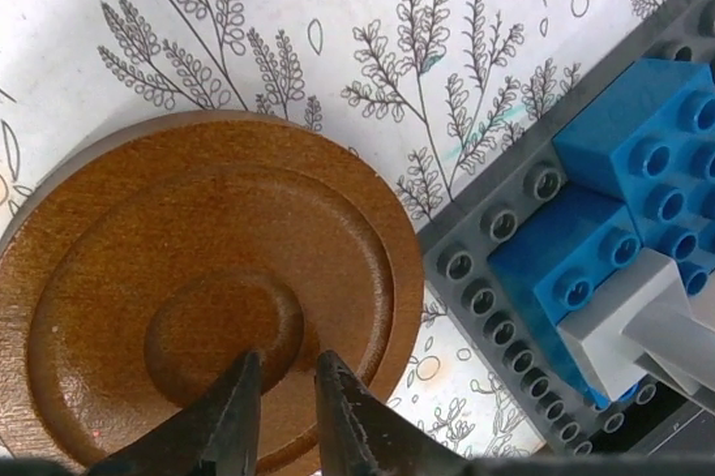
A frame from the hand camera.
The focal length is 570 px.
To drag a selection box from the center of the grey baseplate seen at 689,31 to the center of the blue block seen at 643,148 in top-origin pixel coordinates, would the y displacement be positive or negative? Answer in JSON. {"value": "positive"}
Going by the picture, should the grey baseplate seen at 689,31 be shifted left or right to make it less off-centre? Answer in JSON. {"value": "left"}
